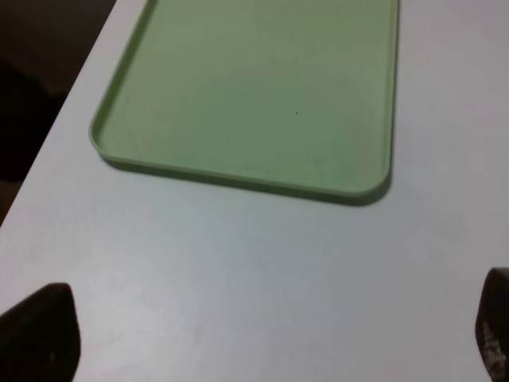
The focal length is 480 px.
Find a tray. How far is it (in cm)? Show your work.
Location: (254, 95)
Endpoints: (107, 89), (393, 103)
Size in the image = √((393 - 107)² + (103 - 89)²) = 286 px
Actual size ≈ 24.1 cm
Distance from the camera = focal length × actual size / size in the image = 480 × 24.1 / 286 = 40.4 cm
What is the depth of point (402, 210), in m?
0.360
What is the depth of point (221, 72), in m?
0.429
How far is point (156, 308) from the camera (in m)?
0.328
